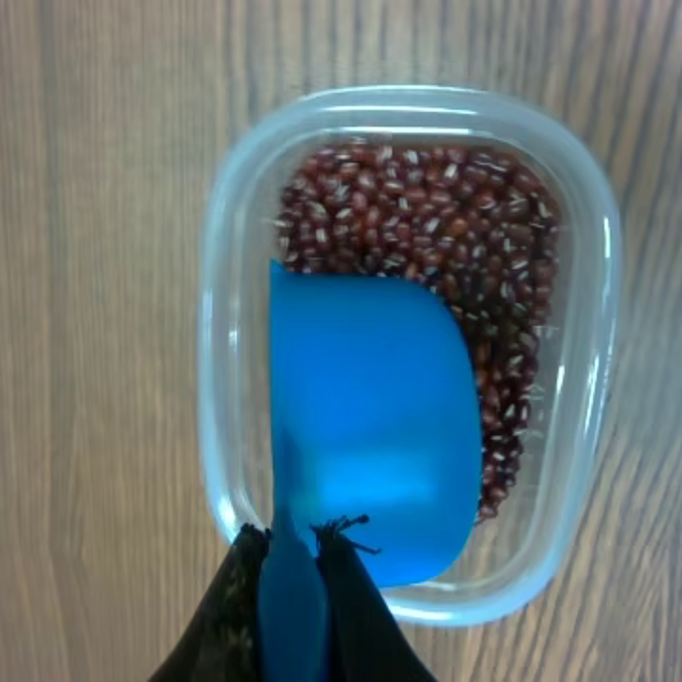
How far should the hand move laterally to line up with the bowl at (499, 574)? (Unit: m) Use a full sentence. Lining my fingers up with the bowl at (499, 574) takes a sideways move of 0.058m right.
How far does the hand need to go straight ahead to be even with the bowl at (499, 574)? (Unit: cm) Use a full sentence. The approach-axis offset between the TCP and the bowl at (499, 574) is 7.1cm.
